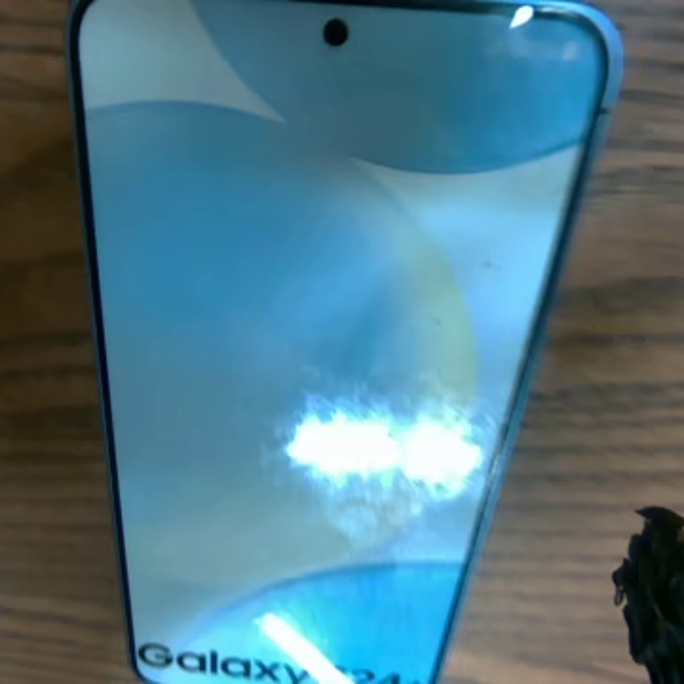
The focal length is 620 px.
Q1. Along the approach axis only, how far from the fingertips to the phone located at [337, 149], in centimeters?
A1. 2.2cm more.

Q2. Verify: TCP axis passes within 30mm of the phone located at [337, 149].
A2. no

